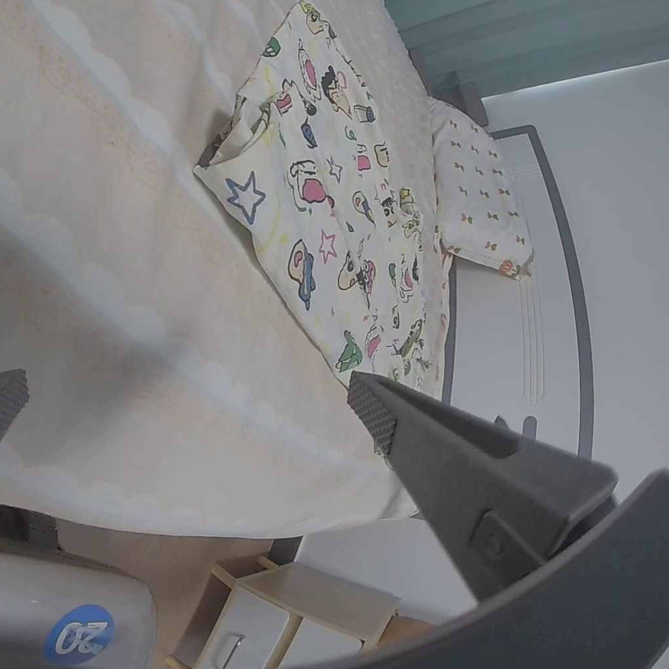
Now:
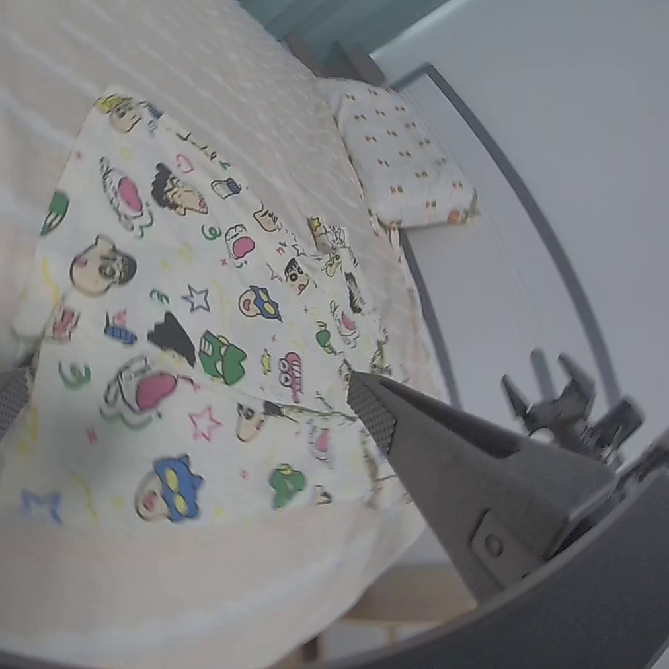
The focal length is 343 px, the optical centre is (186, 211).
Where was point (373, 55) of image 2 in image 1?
[484, 99]
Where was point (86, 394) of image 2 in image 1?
[285, 154]
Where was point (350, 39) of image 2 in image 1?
[467, 76]
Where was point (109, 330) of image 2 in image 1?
[303, 128]
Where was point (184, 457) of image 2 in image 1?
[312, 259]
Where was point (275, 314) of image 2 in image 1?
[372, 223]
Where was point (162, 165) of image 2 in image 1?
[331, 69]
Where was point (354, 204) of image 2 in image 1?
[429, 210]
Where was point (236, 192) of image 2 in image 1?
[370, 120]
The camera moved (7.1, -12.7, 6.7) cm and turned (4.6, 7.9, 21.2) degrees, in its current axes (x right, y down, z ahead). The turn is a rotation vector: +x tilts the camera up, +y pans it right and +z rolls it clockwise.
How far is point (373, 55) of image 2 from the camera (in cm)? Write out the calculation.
Same point in image 1: (484, 99)
Lens distortion: too large to triangulate
Depth ≈ 149.7 cm
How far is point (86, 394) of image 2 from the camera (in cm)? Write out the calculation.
Same point in image 1: (285, 154)
Lens distortion: too large to triangulate
Depth ≈ 15.9 cm
